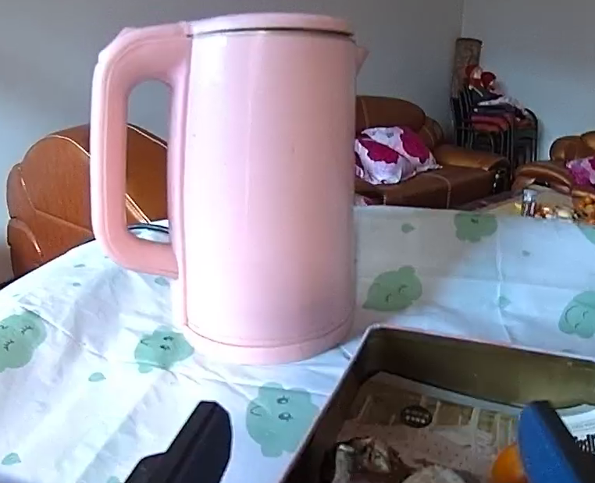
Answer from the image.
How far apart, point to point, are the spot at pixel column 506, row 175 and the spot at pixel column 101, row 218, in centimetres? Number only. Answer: 367.1
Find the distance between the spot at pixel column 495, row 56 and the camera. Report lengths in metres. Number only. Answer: 4.179
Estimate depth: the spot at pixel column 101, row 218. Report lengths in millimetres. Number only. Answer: 296
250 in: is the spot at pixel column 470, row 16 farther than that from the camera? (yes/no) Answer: No
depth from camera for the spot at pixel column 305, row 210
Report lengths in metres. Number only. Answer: 0.311
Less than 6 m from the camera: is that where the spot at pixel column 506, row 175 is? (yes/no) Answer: Yes
